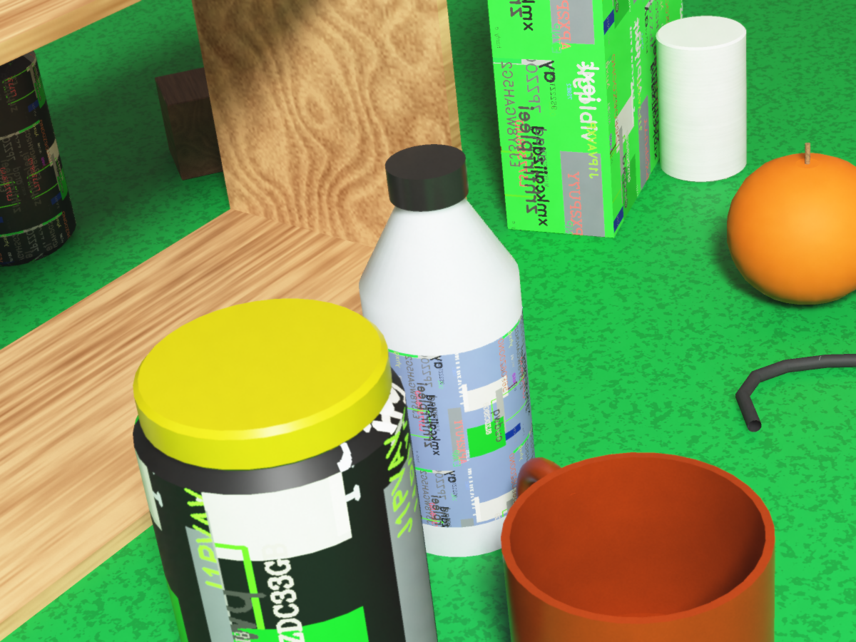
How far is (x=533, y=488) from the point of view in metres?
0.558

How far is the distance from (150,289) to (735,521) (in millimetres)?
402

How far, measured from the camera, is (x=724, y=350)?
0.760m

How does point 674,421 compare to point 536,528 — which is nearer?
point 536,528

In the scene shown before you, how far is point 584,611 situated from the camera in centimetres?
50.1

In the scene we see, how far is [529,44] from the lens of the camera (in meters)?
0.824

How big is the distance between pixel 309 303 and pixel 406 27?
10.71 inches

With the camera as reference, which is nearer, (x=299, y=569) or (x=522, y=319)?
(x=299, y=569)

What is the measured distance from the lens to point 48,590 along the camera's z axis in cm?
64.9

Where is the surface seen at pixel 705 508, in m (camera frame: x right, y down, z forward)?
(0.097, 0.066, 0.567)

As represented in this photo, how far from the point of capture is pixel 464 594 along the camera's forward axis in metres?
0.629

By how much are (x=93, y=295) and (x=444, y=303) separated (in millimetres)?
322

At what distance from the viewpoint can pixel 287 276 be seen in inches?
33.54

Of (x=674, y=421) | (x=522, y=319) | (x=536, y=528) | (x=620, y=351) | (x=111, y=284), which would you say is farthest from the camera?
(x=111, y=284)

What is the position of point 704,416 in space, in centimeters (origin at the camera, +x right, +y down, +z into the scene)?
(12.3, 4.3, 71.5)

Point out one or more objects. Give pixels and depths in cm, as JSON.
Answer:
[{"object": "mug", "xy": [638, 553], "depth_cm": 58.9}, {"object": "jar", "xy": [283, 478], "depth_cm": 49.1}]

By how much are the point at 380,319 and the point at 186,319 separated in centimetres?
24.4

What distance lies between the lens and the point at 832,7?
3.682 feet
